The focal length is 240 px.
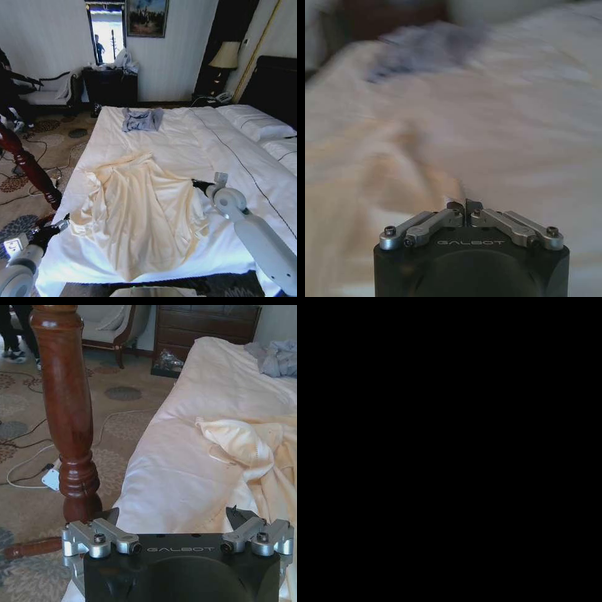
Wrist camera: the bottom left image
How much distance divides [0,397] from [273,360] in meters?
2.070

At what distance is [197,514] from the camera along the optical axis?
1.145ft

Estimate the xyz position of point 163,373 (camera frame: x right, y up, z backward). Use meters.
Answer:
(0.175, 0.946, -2.883)

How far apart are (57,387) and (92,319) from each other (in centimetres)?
331.5

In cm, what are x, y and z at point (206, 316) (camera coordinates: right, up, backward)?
(65.1, 154.1, -271.3)

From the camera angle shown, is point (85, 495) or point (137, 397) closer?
point (85, 495)

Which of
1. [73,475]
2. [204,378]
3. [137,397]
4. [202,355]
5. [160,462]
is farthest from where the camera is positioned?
[137,397]

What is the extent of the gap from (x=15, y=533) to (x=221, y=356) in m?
1.233

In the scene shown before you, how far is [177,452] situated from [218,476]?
0.302 ft

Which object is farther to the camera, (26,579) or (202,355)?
(202,355)

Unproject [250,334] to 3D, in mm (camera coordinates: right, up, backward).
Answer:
(1154, 1343, -2692)

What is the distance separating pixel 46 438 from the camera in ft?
5.320

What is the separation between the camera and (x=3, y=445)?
1525 millimetres

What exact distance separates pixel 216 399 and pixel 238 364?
0.510 meters

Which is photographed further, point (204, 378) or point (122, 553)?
point (204, 378)

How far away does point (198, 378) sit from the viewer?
861mm

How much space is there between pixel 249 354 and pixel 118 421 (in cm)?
101.9

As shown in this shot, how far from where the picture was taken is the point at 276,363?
979mm

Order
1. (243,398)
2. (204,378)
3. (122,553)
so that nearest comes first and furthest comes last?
(122,553), (243,398), (204,378)

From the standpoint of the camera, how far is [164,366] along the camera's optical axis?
2.929 m

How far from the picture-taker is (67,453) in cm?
56.2

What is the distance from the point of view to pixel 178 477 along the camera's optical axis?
40.8cm

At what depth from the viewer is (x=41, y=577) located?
887mm
